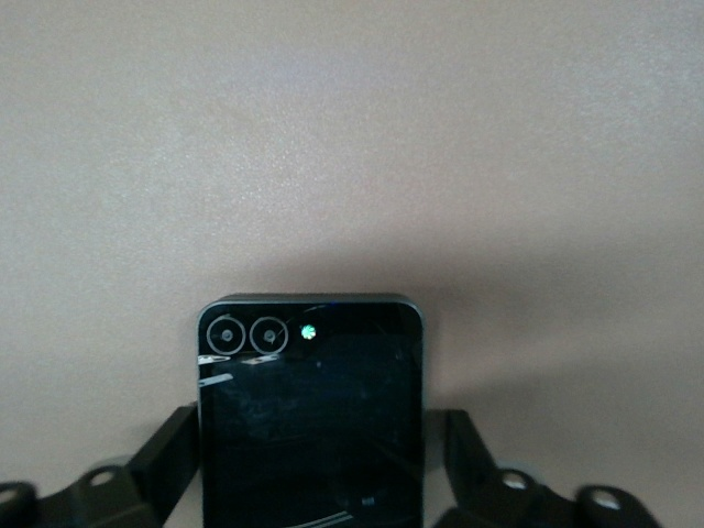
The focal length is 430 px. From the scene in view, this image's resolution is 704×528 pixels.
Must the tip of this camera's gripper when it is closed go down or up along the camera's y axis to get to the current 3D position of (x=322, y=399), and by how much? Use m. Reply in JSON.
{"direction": "up", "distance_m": 0.018}

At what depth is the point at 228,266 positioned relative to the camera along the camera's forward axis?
145 millimetres

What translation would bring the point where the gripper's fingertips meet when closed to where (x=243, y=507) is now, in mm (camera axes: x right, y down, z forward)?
(-24, 15, -33)

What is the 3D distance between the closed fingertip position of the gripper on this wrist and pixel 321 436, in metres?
0.033

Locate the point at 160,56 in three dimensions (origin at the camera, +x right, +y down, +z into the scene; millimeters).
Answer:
(-65, -70, 141)

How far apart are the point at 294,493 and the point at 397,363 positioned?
0.170 ft

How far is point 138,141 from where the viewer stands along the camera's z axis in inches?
5.62

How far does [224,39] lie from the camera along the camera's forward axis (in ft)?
0.462

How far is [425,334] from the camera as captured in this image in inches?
5.20

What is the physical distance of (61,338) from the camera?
14.7cm

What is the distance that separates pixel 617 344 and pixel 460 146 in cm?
8.7

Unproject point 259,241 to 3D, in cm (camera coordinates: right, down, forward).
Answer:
(-3.3, -0.8, 14.5)

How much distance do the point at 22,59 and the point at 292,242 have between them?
108 mm

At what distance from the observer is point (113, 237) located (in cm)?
14.5

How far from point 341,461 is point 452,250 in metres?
0.077

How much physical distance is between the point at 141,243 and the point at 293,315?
0.200 ft

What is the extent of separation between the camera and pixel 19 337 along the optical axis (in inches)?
5.77

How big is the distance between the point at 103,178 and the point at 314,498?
12.6 cm

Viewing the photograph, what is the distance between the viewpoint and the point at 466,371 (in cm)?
14.7

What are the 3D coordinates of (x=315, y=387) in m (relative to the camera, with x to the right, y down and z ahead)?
(-0.012, 0.037, 0.131)

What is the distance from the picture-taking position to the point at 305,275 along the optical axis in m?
0.145

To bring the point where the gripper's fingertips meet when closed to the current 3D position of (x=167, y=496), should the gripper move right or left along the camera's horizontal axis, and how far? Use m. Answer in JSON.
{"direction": "left", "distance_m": 0.044}
